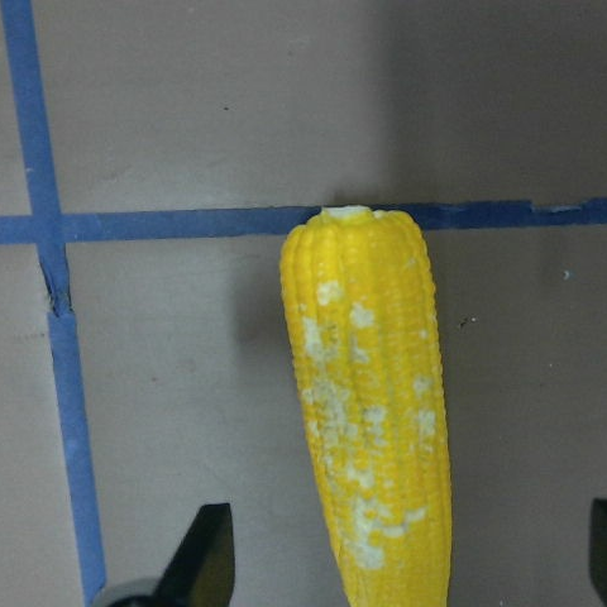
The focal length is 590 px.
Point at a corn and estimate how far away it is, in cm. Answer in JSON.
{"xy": [353, 268], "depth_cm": 17.4}
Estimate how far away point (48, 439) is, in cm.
22.6
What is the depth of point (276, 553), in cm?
24.6
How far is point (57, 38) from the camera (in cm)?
19.7
